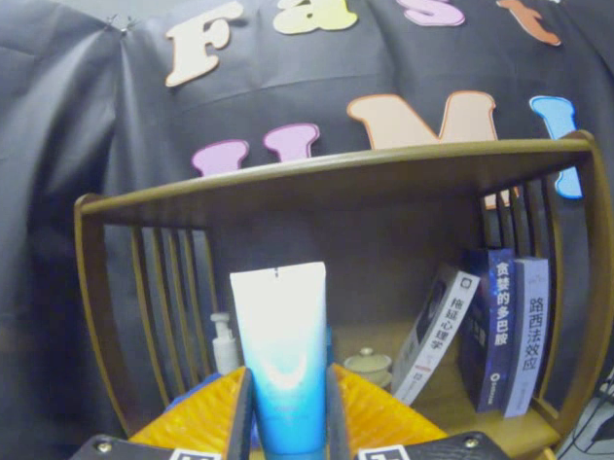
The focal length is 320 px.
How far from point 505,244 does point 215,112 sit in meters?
0.736

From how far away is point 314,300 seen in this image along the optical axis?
13.7 cm

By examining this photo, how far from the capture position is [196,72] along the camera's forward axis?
0.784m

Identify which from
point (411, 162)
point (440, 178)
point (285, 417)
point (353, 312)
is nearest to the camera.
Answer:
point (285, 417)

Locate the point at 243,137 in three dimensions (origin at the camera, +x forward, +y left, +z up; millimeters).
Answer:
(725, 148, 255)

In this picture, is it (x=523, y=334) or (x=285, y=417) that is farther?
(x=523, y=334)

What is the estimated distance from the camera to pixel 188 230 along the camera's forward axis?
1.761ft

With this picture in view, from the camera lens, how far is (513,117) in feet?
1.771

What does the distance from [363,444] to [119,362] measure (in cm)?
34.9

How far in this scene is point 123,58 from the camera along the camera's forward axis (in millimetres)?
859

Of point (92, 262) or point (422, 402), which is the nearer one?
point (92, 262)

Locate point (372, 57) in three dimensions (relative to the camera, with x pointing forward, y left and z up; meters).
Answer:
(0.644, -0.159, 0.471)

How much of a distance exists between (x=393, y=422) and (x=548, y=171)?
14.34 inches

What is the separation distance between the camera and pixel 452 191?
0.445 meters

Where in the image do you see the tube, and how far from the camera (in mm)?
(283, 361), 126 mm

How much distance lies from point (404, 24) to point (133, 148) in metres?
0.825

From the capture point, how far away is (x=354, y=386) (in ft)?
0.385

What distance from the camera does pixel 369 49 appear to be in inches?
25.49
